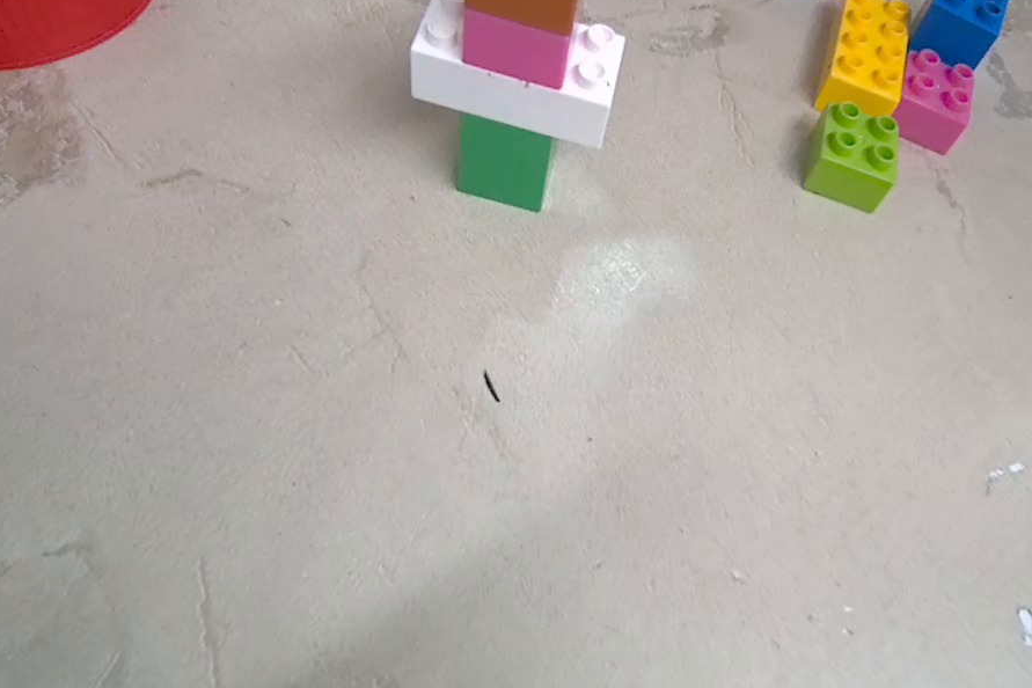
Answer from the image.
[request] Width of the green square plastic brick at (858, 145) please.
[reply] 0.03 m.
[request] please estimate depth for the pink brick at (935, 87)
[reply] 0.34 m.
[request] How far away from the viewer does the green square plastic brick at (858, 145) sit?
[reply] 0.32 m.
